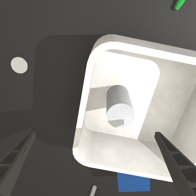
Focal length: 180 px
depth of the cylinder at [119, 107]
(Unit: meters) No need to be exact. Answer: 0.19
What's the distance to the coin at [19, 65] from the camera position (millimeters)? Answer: 235
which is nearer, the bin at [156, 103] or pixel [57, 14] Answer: pixel [57, 14]
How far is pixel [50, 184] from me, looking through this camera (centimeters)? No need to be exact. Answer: 33
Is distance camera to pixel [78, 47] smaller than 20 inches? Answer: yes
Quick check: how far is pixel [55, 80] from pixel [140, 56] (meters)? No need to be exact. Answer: 0.12
